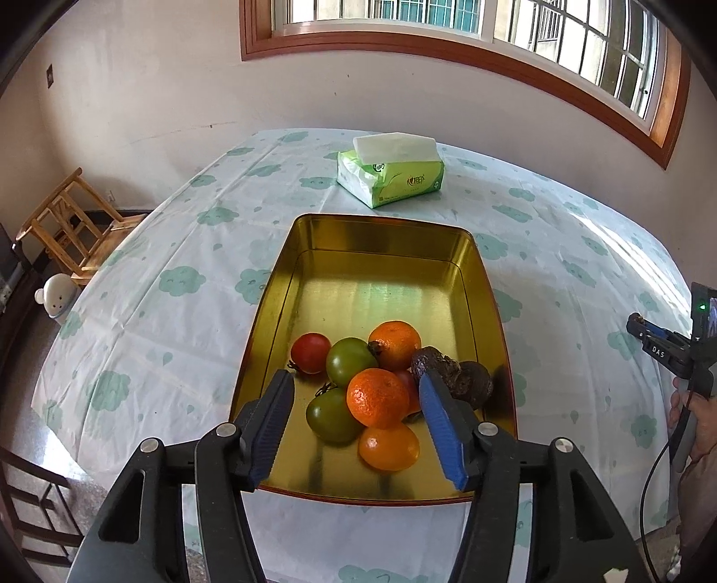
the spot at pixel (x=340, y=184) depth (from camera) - 38.7 cm
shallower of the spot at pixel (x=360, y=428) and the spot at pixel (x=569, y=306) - The spot at pixel (x=360, y=428)
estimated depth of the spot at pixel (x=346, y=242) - 27.8 cm
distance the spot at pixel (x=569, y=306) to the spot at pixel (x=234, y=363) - 36.9 cm
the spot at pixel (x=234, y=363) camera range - 21.2 cm
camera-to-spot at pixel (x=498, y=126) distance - 61.7 cm
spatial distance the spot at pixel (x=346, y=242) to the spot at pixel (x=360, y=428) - 18.2 cm
